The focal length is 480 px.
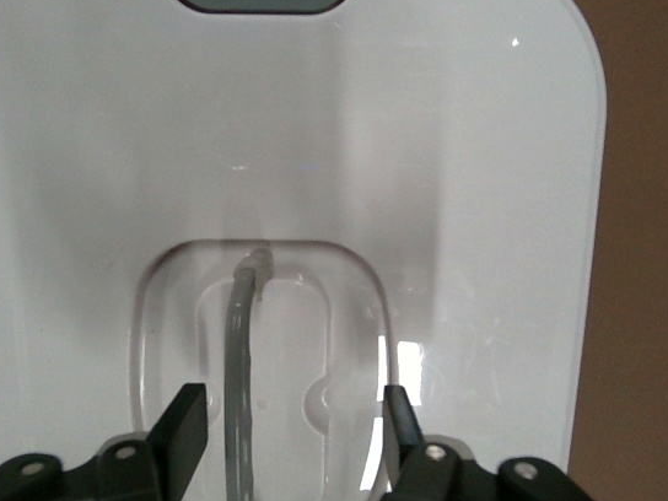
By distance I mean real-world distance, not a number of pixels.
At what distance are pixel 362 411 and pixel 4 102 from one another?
0.17m

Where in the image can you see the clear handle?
(238,361)

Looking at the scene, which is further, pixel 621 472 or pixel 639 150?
pixel 621 472

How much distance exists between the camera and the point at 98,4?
0.474 feet

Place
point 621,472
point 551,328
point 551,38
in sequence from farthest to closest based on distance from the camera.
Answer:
point 621,472, point 551,328, point 551,38

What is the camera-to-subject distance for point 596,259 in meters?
0.18

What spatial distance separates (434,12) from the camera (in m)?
0.15

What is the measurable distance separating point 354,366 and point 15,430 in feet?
0.42

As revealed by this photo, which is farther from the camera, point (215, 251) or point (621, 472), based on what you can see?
point (621, 472)

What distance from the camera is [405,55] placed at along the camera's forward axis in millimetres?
151

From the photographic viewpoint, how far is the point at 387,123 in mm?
155

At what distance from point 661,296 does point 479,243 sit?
0.251ft

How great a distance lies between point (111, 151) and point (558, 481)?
0.16 m

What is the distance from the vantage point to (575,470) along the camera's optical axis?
0.20 meters

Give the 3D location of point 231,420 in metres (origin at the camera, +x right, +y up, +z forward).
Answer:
(-0.039, -0.064, 0.179)

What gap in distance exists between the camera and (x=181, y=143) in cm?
15.5

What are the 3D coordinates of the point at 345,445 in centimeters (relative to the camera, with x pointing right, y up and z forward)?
(0.4, -7.6, 18.6)

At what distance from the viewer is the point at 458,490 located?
0.340 feet
